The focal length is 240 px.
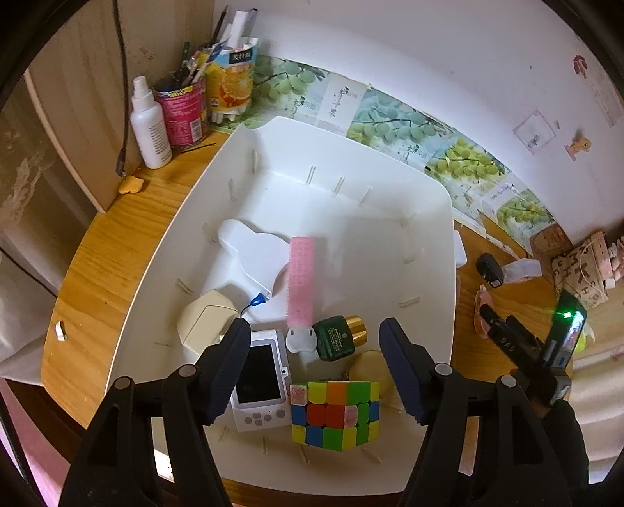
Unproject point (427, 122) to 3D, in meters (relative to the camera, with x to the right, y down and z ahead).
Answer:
(0.182, -0.220, 0.304)

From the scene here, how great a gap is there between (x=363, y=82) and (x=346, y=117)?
7.7cm

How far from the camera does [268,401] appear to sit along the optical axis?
17.3cm

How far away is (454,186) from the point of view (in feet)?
1.283

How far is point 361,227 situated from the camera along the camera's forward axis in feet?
0.962

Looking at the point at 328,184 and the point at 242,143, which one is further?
the point at 328,184

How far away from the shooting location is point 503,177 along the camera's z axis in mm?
330

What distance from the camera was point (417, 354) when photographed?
0.276ft

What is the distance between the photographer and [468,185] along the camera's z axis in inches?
15.24

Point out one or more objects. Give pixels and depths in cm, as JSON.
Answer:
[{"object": "pink ribbed hair roller", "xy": [301, 284], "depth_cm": 21.5}, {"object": "white spray bottle", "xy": [150, 123], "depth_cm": 19.5}, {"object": "large white plastic bin", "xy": [429, 218], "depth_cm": 26.0}, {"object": "multicoloured puzzle cube", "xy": [335, 415], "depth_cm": 14.2}, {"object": "gold cap", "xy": [356, 331], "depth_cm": 20.5}, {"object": "orange juice carton", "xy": [230, 88], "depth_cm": 25.2}]

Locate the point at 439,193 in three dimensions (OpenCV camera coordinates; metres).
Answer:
(0.146, -0.078, 0.242)

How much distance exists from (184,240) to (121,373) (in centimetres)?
11.7

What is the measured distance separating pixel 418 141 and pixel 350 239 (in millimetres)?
234

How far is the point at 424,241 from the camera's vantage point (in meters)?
0.259

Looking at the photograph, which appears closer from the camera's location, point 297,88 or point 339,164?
point 339,164

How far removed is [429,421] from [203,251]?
0.228 metres

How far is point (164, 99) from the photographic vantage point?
0.196m

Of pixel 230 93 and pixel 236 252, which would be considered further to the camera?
pixel 230 93
